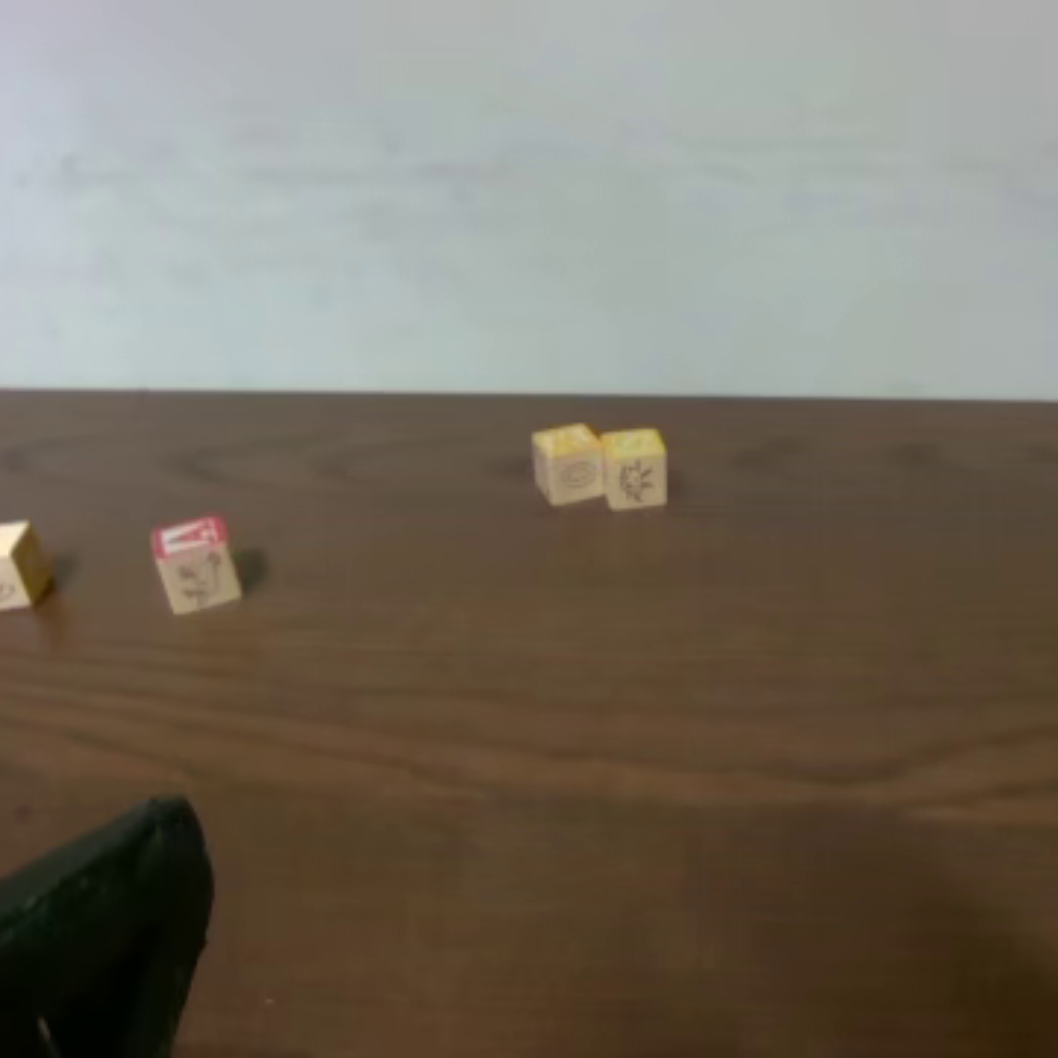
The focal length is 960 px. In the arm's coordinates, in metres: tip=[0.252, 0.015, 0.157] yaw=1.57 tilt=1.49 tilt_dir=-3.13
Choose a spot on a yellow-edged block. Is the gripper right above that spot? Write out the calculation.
Yellow-edged block: pixel (630, 445)
Going straight down, the gripper lands: below the image
Error right in the image ≈ -0.023 m
Error up in the image ≈ 0.370 m
Image right, in the arm's axes = (cos(yaw), sin(yaw)) = (cos(1.57), sin(1.57)) = (0.001, 1.000)
Image up, in the arm's axes = (-sin(yaw), cos(yaw)) = (-1.000, 0.001)
Move = error right * image right + error up * image up = -0.023 * (0.001, 1.000) + 0.370 * (-1.000, 0.001) = (-0.370, -0.023) m
Target = tip + move = (0.252, 0.015) + (-0.370, -0.023) = (-0.118, -0.008) m
Length of the move = sqrt((-0.370)^2 + (-0.023)^2) = 0.371 m
Lined up (within 0.02 m)? 0.371 >= 0.02, so no
